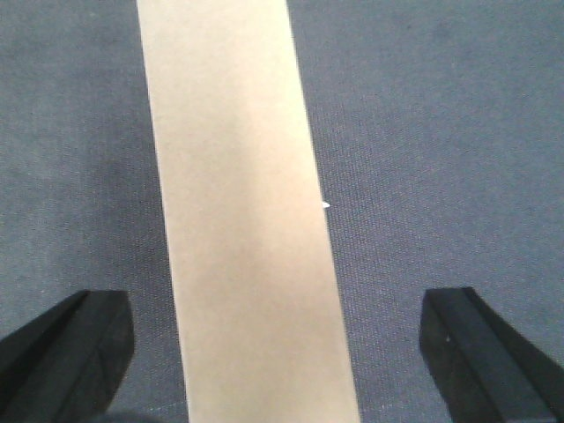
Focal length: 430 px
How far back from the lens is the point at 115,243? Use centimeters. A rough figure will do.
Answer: Roughly 29 centimeters from the viewpoint.
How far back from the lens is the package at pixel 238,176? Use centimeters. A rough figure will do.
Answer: Roughly 15 centimeters from the viewpoint.
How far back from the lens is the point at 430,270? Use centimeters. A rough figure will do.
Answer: Roughly 29 centimeters from the viewpoint.
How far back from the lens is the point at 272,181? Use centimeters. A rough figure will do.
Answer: Roughly 15 centimeters from the viewpoint.
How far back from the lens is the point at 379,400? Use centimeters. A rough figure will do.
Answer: Roughly 28 centimeters from the viewpoint.
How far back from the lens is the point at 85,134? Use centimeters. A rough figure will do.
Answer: Roughly 30 centimeters from the viewpoint.
